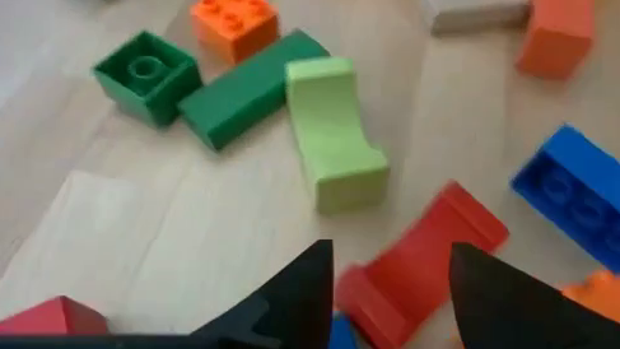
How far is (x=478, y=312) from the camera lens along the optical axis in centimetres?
8.0

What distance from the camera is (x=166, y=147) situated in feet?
0.640

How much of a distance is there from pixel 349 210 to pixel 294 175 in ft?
0.098

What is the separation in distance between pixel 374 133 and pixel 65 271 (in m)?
0.143

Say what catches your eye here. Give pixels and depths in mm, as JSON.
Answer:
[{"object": "red arched block", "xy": [423, 257], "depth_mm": 151}]

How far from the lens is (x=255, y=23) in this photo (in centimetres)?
20.9

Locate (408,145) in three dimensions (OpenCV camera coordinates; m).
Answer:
(0.048, -0.014, 0.197)

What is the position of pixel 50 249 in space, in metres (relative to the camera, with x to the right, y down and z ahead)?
(-0.103, 0.030, 0.170)

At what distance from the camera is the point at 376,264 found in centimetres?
14.9

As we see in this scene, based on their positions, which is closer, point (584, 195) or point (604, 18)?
point (584, 195)

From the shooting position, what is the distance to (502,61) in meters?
0.226

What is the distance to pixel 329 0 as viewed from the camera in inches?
9.80

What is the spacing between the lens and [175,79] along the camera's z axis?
0.611 feet

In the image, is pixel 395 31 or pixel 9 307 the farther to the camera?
pixel 395 31

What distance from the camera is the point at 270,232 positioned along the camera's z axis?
174mm

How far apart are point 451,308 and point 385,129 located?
0.293ft

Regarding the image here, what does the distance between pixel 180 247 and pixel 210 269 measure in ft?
0.053
